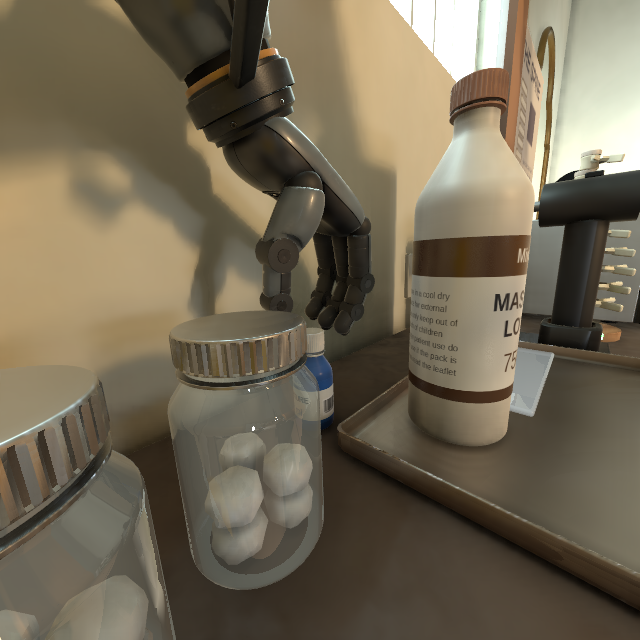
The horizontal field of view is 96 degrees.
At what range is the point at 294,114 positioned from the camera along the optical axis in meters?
0.32

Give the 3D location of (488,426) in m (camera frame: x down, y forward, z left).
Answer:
(0.076, 0.206, -0.120)

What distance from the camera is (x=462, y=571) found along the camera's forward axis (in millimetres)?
134

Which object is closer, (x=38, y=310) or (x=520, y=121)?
(x=38, y=310)

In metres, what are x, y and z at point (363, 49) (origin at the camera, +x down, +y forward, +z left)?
(-0.363, 0.387, -0.058)

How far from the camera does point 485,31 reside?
3.060ft

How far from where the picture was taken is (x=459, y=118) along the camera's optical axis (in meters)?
0.19

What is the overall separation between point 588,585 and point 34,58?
0.40 metres

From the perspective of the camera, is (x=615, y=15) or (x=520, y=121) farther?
(x=615, y=15)

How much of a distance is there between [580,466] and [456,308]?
13.4 centimetres

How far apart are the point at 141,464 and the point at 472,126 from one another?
1.077 ft

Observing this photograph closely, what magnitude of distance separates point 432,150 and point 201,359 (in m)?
0.65

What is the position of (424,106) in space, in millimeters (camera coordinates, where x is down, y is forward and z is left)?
(-393, 530, -192)

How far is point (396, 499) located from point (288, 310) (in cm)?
13.8

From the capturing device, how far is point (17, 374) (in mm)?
81

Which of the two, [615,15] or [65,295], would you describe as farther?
[615,15]

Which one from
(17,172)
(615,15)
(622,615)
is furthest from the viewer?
(615,15)

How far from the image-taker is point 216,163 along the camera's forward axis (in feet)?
0.85

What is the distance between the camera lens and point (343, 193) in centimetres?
19.7

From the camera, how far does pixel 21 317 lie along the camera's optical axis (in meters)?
0.18

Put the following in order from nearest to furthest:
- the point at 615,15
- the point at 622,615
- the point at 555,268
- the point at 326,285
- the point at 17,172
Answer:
the point at 622,615 < the point at 17,172 < the point at 326,285 < the point at 555,268 < the point at 615,15

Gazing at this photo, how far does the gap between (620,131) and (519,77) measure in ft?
7.41

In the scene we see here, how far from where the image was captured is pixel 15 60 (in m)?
0.17
